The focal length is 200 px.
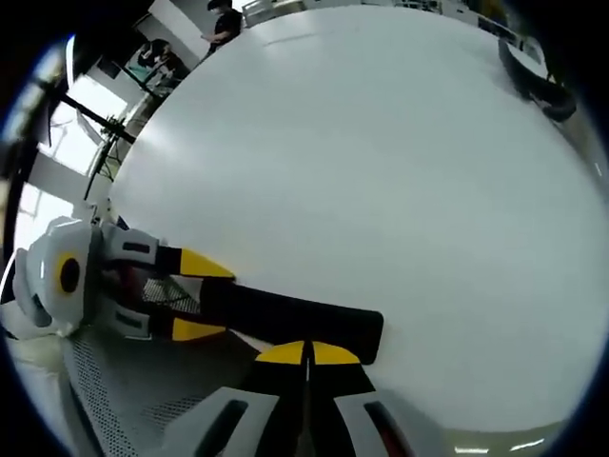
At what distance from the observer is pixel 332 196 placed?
0.161 m

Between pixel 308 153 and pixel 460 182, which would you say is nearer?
pixel 460 182

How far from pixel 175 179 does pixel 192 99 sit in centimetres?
30.2

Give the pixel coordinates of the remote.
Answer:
(304, 319)

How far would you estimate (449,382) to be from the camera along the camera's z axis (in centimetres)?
9.4

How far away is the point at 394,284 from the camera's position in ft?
0.426

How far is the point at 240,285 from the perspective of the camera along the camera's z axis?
170mm

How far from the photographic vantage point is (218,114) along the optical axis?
26.9cm

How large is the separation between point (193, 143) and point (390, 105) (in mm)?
301

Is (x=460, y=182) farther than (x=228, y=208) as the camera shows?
No

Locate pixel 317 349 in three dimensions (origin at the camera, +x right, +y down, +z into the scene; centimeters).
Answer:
(0.6, 5.3, 9.0)

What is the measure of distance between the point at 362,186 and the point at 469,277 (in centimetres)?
11.3

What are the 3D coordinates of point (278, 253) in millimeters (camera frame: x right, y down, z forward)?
(-23, 8, 166)

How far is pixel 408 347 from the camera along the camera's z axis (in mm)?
115

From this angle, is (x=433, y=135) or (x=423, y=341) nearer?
(x=423, y=341)

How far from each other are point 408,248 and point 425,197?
0.146 ft

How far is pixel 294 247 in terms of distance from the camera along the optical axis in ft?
0.532

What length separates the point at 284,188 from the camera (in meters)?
0.179
